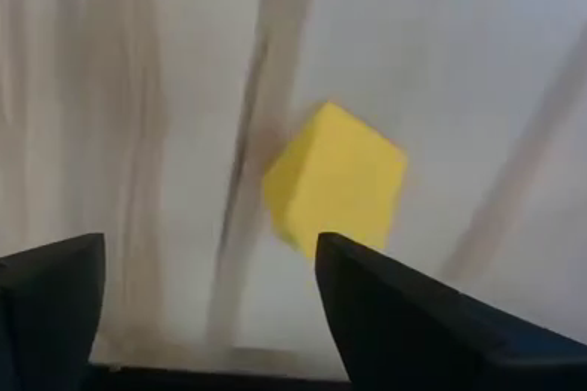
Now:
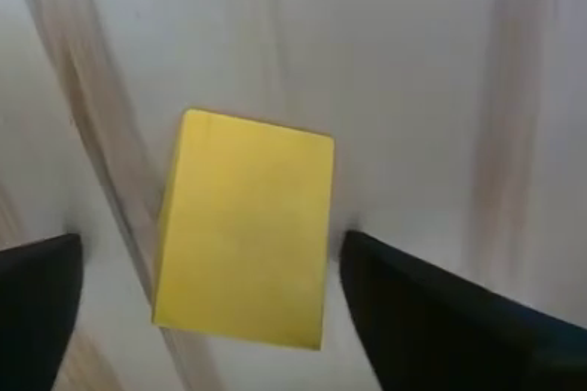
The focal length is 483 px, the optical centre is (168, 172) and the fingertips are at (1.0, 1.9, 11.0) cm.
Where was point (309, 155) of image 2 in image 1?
[389, 166]
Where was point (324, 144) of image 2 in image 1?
[400, 161]
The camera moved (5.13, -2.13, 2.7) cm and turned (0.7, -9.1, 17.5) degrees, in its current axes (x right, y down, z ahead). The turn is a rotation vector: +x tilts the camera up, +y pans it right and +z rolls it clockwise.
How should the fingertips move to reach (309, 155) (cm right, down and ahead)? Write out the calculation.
In image 1: (389, 166)
Lens distortion: small
Corrected for the turn = (389, 166) rotated by (-0.7, 9.1, -17.5) degrees = (476, 87)
Shift in x = 476 - 309 = 167 px
Pixels from centre = 476 - 168 = 308 px
Depth = (focal length * move right - pixels from centre * move ahead) / shift = (483 * 5.13 - 308 * 2.7) / 167 = (2477.79 - 831.6) / 167 = 1646.19 / 167 = 9.9 cm
Right of the camera = (x - centre x) * depth / focal length = (309 - 168) * 9.9 / 483 = 2.9 cm
Down from the camera = (y - centre y) * depth / focal length = (155 - 172) * 9.9 / 483 = -0.3 cm
From the fingertips = (right, down, depth) - fingertips = (2.9, -0.3, 9.9) - (1.0, 1.9, 11.0) = (1.9, -2.2, -1.1) cm
Would the fingertips close on that exact spot? no
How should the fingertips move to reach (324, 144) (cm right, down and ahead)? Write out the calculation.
In image 1: (400, 161)
Lens distortion: small
Corrected for the turn = (400, 161) rotated by (-0.7, 9.1, -17.5) degrees = (486, 78)
Shift in x = 486 - 324 = 162 px
Pixels from centre = 486 - 168 = 318 px
Depth = (focal length * move right - pixels from centre * move ahead) / shift = (483 * 5.13 - 318 * 2.7) / 162 = (2477.79 - 858.6) / 162 = 1619.19 / 162 = 10.0 cm
Right of the camera = (x - centre x) * depth / focal length = (324 - 168) * 10.0 / 483 = 3.2 cm
Down from the camera = (y - centre y) * depth / focal length = (144 - 172) * 10.0 / 483 = -0.6 cm
From the fingertips = (right, down, depth) - fingertips = (3.2, -0.6, 10.0) - (1.0, 1.9, 11.0) = (2.2, -2.5, -1.0) cm
Would the fingertips close on that exact spot? no
